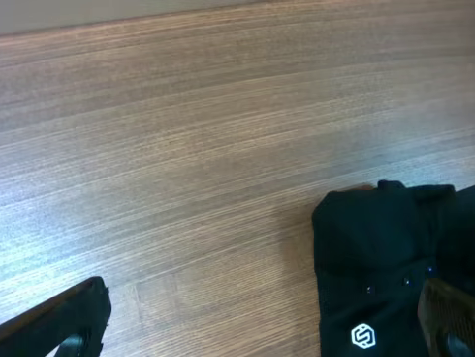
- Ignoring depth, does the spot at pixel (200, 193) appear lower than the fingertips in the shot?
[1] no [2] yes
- 1
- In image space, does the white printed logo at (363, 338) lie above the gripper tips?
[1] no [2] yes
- 1
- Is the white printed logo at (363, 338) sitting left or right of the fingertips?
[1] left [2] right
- 2
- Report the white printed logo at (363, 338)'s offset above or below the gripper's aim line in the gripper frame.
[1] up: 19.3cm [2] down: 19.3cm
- 2
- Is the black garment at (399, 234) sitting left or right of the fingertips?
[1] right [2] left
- 1
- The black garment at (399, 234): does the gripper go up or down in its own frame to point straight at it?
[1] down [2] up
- 1
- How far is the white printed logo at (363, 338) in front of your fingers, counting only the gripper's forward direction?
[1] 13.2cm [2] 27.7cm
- 1
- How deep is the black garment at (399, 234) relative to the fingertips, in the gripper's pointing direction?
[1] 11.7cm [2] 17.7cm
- 2
